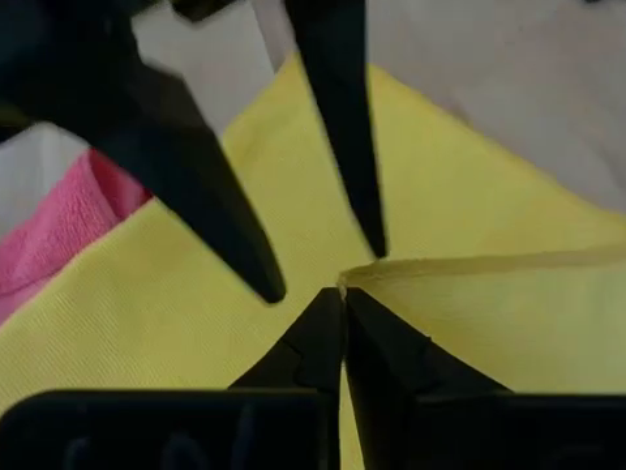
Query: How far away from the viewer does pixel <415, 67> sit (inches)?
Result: 10.1
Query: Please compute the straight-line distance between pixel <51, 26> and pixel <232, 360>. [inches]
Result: 6.9
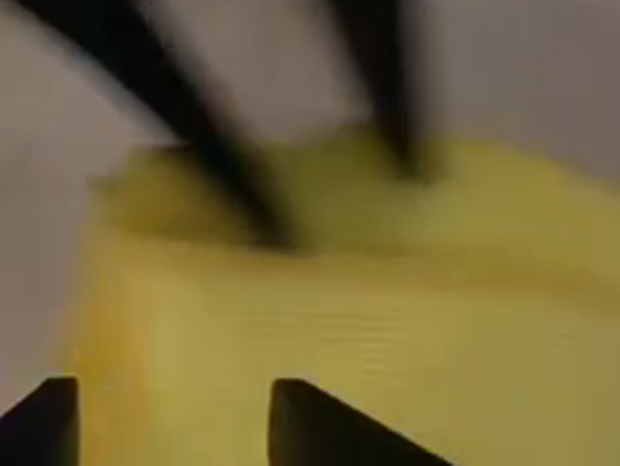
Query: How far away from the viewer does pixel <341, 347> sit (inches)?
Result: 6.3
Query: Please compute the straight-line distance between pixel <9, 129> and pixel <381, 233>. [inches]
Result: 5.6
